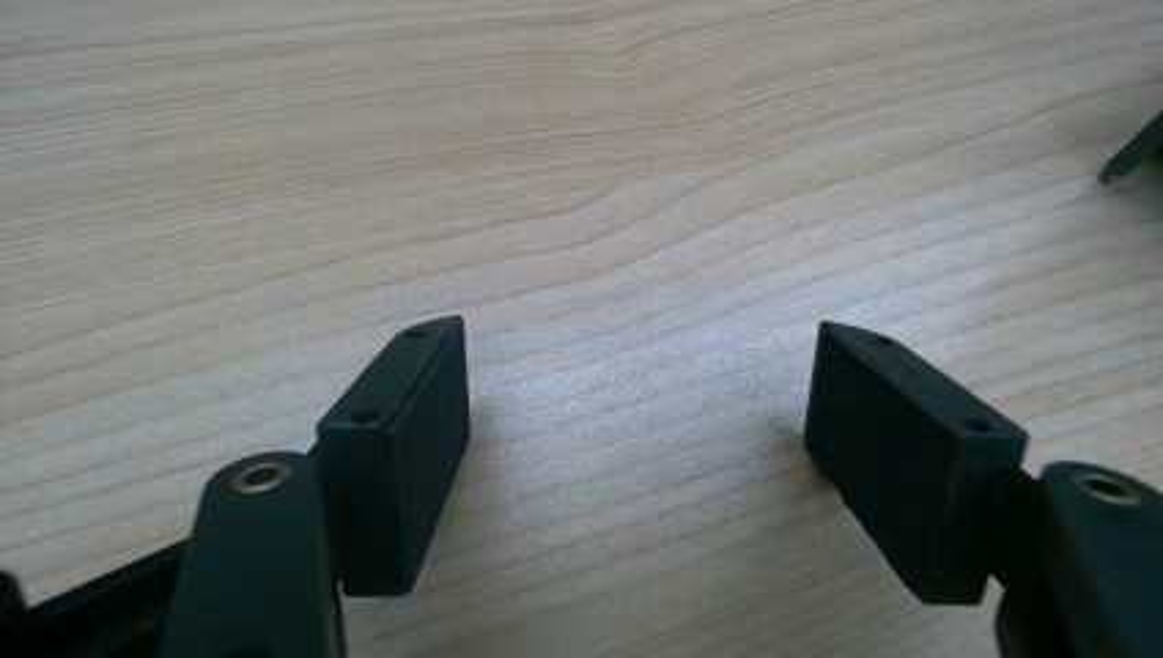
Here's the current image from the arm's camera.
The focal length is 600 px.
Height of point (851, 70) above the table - 0 cm.
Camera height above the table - 11 cm.
